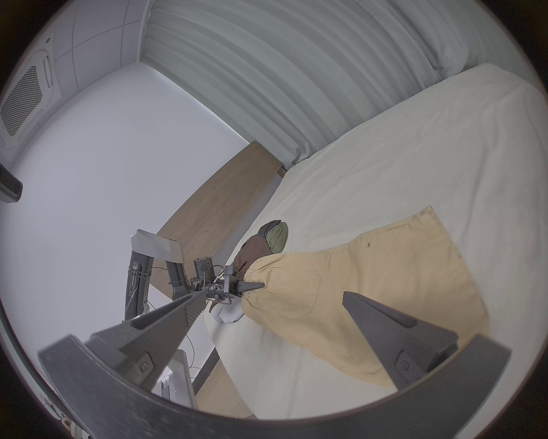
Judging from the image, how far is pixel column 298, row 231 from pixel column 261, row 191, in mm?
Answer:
825 mm
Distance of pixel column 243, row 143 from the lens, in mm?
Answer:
1397 mm
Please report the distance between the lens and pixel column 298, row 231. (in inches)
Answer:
22.2 in
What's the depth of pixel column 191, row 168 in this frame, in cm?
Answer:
108.0 cm
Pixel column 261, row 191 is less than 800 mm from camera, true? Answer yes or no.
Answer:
No
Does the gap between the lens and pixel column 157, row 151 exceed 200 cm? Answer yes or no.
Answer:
No
